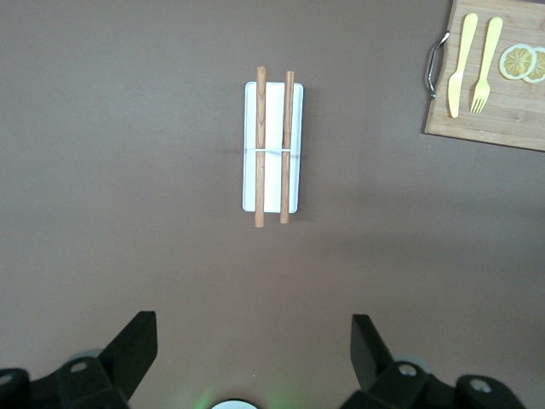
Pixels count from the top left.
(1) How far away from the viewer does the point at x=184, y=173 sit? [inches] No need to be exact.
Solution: Around 25in.
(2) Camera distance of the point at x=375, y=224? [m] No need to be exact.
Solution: 0.65m.
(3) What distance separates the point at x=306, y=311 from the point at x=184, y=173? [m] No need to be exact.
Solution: roughly 0.37m
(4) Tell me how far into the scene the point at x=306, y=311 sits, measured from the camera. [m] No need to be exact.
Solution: Around 0.69m.
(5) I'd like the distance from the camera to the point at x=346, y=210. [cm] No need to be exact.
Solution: About 65cm from the camera.
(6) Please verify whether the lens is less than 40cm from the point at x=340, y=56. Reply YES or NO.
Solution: NO
